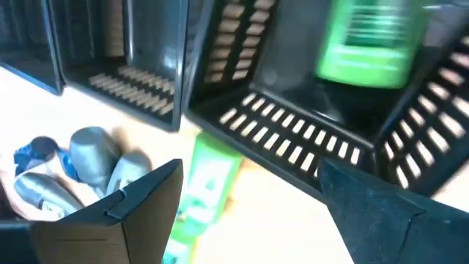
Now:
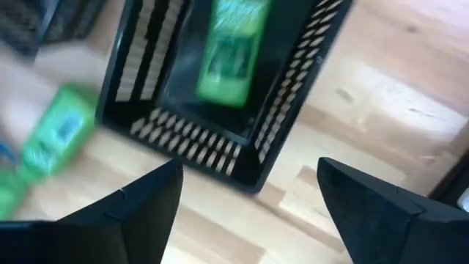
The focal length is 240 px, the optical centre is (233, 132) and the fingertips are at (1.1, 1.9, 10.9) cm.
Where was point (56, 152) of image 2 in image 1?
[211, 206]
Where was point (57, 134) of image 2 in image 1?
[207, 187]
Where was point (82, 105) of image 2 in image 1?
[221, 155]
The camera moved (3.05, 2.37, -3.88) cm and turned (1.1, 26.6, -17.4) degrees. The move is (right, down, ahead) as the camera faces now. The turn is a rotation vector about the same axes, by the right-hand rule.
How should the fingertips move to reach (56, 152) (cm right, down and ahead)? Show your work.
Same point in image 1: (211, 206)
Lens distortion: small
With the camera's turn undone = (211, 206) rotated by (-1.1, -26.6, 17.4) degrees = (56, 195)
Parallax in y = 195 - 152 = 43 px
Pixels from centre = 195 - 132 = 63 px
Depth = (focal length * move down - pixels from centre * move ahead) / parallax = (240 * 2.37 - 63 * (-3.88)) / 43 = (568.8 - (-244.44)) / 43 = 813.24 / 43 = 18.9 cm
Right of the camera: about -14.1 cm
Down from the camera: about 1.7 cm
Offset = (right, down, depth) - fingertips = (-14.1, 1.7, 18.9) - (1.1, 1.9, 10.9) = (-15.2, -0.2, 8.0) cm
Between the fingers? no
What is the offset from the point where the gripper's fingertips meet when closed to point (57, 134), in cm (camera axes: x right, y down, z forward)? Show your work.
Same point in image 1: (207, 187)
Lens distortion: small
With the camera's turn undone = (207, 187) rotated by (-1.1, -26.6, 17.4) degrees = (59, 172)
Parallax in y = 172 - 134 = 38 px
Pixels from centre = 172 - 132 = 40 px
Depth = (focal length * move down - pixels from centre * move ahead) / parallax = (240 * 2.37 - 40 * (-3.88)) / 38 = (568.8 - (-155.2)) / 38 = 724 / 38 = 19.1 cm
Right of the camera: about -14.2 cm
Down from the camera: about 0.2 cm
Offset = (right, down, depth) - fingertips = (-14.2, 0.2, 19.1) - (1.1, 1.9, 10.9) = (-15.3, -1.7, 8.2) cm
Between the fingers? no
